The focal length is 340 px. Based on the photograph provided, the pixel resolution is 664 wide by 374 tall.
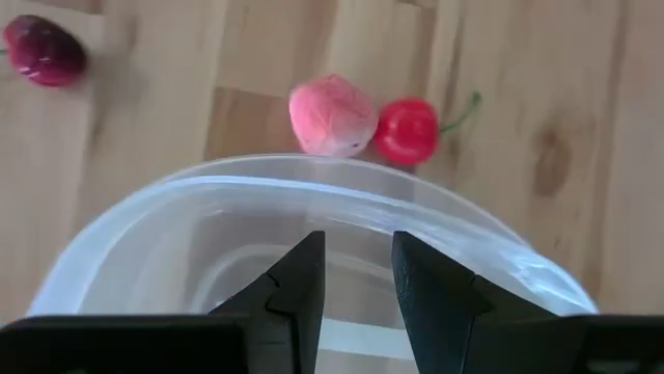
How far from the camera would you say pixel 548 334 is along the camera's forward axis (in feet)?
0.137

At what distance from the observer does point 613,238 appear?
162mm

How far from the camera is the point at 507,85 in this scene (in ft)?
0.497

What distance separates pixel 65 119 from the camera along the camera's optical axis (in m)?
0.128

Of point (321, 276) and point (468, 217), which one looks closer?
point (321, 276)

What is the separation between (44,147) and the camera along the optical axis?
12.7cm

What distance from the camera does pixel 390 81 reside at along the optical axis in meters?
0.144

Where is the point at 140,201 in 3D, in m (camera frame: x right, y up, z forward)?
(-0.076, -0.004, 0.130)

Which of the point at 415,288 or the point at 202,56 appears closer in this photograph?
the point at 415,288

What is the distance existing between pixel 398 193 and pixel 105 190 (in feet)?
0.383

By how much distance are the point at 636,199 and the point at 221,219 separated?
0.195 metres

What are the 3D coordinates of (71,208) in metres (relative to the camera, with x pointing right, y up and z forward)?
(-0.102, -0.007, 0.129)

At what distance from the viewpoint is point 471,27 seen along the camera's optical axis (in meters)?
0.148

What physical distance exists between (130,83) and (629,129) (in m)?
0.225

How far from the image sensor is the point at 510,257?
0.145 m

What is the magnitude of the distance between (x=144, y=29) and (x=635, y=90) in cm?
22.2
